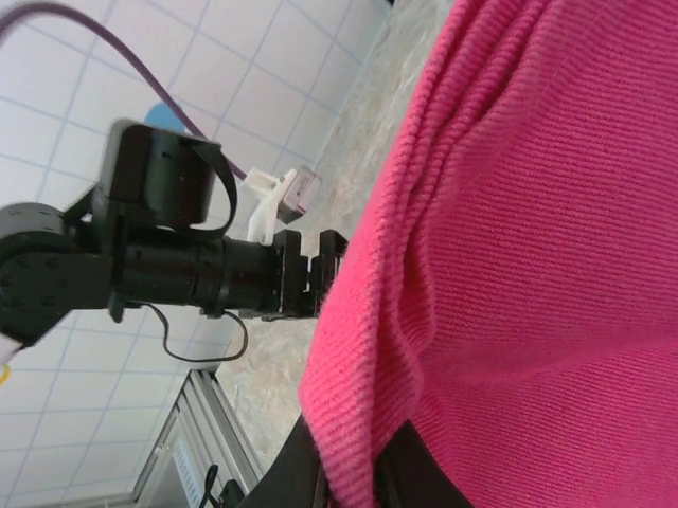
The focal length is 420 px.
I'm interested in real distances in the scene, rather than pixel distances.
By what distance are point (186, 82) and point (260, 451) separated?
0.483m

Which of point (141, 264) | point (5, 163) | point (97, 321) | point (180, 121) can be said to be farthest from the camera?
point (97, 321)

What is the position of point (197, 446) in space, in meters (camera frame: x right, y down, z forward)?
(-0.230, 0.301, 0.652)

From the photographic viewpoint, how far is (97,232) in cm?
26.5

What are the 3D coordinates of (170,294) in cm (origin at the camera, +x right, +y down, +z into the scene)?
(-12.3, 2.8, 29.3)

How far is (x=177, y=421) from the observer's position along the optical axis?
2.355 feet

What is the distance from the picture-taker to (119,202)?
0.855ft

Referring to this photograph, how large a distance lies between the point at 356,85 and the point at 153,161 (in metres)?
0.384

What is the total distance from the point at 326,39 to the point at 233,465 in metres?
0.615

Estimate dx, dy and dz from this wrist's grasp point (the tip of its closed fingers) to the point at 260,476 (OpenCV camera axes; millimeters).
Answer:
(-110, 253, 442)

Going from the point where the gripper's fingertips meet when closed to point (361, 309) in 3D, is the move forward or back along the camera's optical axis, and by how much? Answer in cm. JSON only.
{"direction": "back", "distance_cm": 1.8}

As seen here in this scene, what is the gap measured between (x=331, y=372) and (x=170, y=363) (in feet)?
2.289

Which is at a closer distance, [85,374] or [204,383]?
[85,374]

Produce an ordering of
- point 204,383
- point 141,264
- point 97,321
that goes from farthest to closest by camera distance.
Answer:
point 204,383
point 97,321
point 141,264

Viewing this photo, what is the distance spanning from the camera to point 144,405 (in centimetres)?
70.1

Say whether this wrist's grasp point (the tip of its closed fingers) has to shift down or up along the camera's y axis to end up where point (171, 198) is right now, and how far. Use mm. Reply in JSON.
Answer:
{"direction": "up", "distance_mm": 72}

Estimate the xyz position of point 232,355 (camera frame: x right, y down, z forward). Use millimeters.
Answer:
(-173, 155, 648)

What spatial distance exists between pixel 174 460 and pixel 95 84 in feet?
1.920

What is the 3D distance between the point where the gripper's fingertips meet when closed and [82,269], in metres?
0.220

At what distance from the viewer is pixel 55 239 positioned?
23.8 cm

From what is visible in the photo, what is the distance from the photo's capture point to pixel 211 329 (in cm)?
70.3

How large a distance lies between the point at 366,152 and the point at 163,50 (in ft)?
0.884

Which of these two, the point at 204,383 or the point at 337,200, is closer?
the point at 337,200

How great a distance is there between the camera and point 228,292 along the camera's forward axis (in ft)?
1.016

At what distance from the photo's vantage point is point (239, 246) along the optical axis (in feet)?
1.057

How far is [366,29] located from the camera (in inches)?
24.34
